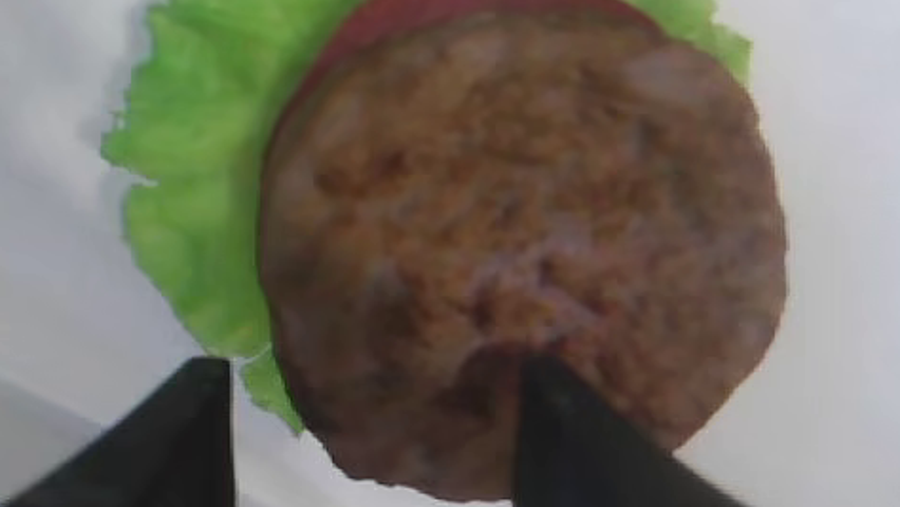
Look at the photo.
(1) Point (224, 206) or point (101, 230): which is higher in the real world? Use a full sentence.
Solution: The one that's higher is point (224, 206).
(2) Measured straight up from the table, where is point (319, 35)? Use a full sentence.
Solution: Point (319, 35) is 26 mm above the table.
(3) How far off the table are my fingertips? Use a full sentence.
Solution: The tool tip's height over the table is 82 mm.
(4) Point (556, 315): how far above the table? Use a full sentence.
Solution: Point (556, 315) is 43 mm above the table.
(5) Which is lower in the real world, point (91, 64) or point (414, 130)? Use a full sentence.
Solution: The one that's lower is point (91, 64).
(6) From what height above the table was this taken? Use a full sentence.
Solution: The camera is 194 mm above the table.
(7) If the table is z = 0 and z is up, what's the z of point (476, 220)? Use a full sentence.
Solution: Relative to the table, the height of point (476, 220) is 44 mm.
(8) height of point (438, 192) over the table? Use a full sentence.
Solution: Relative to the table, the height of point (438, 192) is 45 mm.
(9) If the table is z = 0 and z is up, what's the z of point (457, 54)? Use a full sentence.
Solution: Point (457, 54) is 43 mm above the table.
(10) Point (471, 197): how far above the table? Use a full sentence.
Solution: Measured up from the table, point (471, 197) is at 44 mm.
